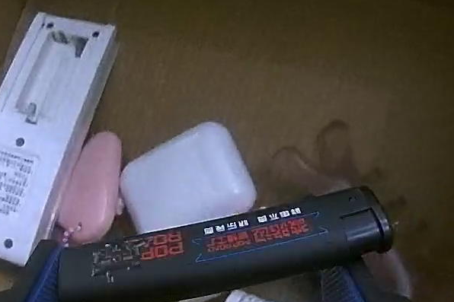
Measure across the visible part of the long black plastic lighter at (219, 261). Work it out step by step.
True size ≈ 1.7 cm
Endpoints: (211, 220), (226, 291)
Size in the image = √((226 − 211)² + (291 − 220)²) = 73 px
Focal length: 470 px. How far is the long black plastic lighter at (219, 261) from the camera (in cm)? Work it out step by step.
Depth = focal length × true size / size in the image = 470 × 1.7 / 73 = 10.9 cm
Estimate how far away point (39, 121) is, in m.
0.202
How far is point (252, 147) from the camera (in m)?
0.204
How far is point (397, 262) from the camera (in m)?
0.164
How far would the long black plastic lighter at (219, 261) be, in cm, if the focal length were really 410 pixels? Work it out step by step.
Depth = focal length × true size / size in the image = 410 × 1.7 / 73 = 9.5 cm
